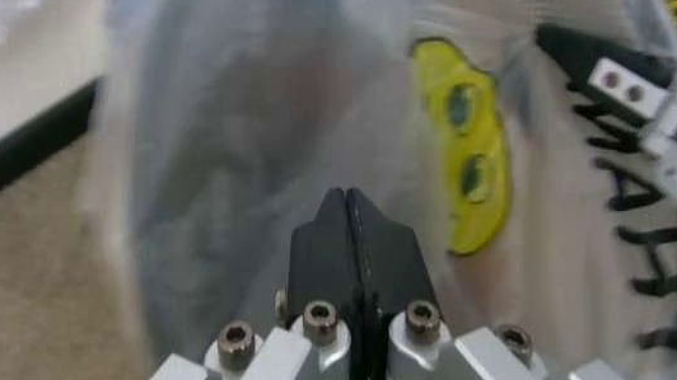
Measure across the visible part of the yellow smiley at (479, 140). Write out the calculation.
Actual span ≈ 3.2 cm
Edge pixels: (442, 147), (503, 136)
Span in pixels = √((503 − 442)² + (147 − 136)²) = 62 px
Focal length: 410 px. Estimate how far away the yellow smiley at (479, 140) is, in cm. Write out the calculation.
Distance from the camera = focal length × actual span ÷ span in pixels = 410 × 3.2 ÷ 62 = 21.2 cm
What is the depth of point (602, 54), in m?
0.189
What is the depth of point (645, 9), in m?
0.180
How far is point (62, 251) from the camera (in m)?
0.466
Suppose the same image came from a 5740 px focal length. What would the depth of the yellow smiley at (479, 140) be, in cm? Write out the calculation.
Distance from the camera = focal length × actual span ÷ span in pixels = 5740 × 3.2 ÷ 62 = 296.3 cm
